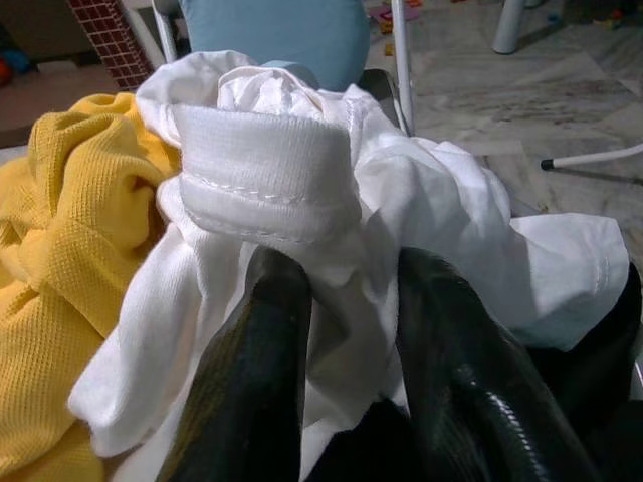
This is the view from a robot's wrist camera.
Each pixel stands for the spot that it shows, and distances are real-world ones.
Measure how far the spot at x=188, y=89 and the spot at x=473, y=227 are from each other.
Approx. 18.0 centimetres.
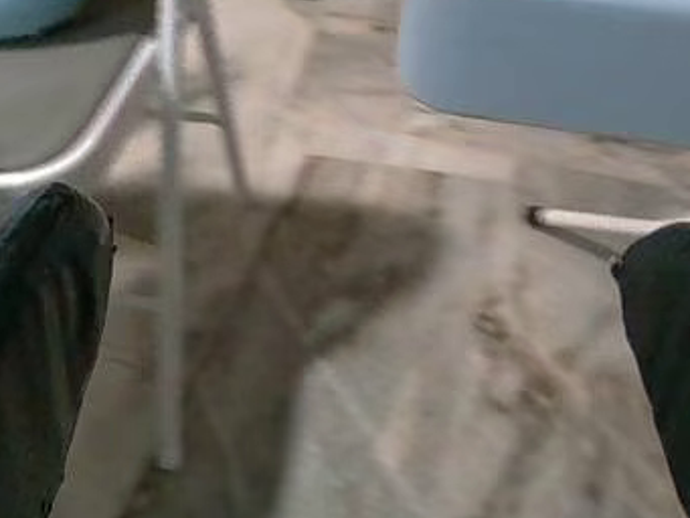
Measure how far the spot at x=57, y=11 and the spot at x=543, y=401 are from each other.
Approx. 66.2 centimetres.
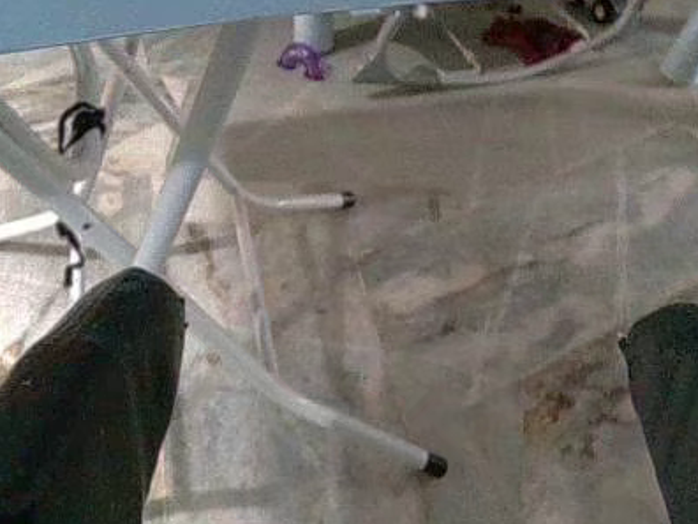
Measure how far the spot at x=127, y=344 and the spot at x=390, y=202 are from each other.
Approx. 110.6 centimetres.
